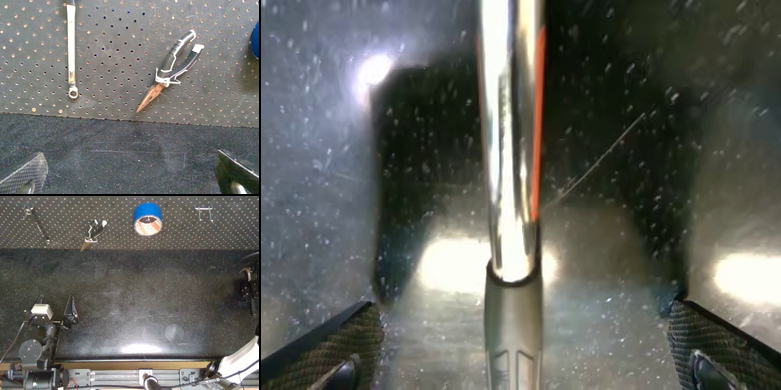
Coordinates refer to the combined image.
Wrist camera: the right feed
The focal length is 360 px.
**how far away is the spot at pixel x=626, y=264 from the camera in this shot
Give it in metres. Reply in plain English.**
From the lens, the spot at pixel x=626, y=264 is about 0.097 m away.

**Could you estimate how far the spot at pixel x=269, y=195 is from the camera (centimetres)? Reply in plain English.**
The spot at pixel x=269, y=195 appears at a camera distance of 9.2 cm.

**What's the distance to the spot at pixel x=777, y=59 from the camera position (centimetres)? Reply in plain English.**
The camera sees the spot at pixel x=777, y=59 at a depth of 6.9 cm.

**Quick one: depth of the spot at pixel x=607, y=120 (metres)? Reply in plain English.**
The spot at pixel x=607, y=120 sits 0.077 m from the camera.

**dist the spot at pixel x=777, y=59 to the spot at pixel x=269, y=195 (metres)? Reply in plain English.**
The segment joining the spot at pixel x=777, y=59 and the spot at pixel x=269, y=195 has a length of 0.121 m.

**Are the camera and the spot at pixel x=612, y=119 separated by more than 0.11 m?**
No.

